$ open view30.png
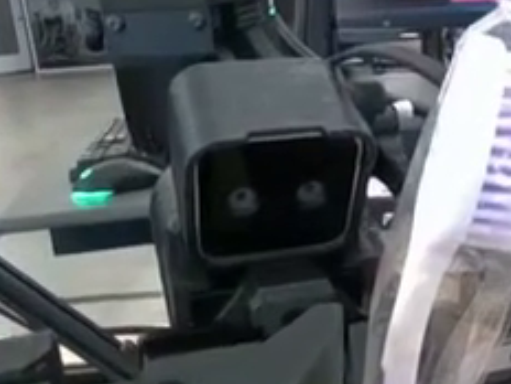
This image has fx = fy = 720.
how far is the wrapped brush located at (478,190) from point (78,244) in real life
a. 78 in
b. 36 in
b
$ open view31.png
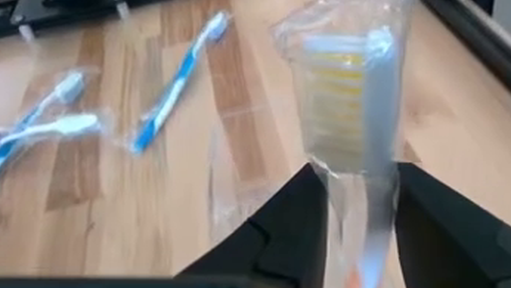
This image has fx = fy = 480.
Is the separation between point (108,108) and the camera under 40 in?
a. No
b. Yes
b
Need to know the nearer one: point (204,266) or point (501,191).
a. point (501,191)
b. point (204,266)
b
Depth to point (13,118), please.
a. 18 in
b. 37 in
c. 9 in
a
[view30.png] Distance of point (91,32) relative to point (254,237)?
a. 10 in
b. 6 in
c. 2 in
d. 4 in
d
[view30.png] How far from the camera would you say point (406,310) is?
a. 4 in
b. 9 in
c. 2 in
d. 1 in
a
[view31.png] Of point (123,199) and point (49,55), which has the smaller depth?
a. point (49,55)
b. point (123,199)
b
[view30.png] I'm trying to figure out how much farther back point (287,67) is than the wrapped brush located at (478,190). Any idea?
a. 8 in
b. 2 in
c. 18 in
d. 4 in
d
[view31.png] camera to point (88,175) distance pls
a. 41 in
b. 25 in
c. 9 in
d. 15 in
d
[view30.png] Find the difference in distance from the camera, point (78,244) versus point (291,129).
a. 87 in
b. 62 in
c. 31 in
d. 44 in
c
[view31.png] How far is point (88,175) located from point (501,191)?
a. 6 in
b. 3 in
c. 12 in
c
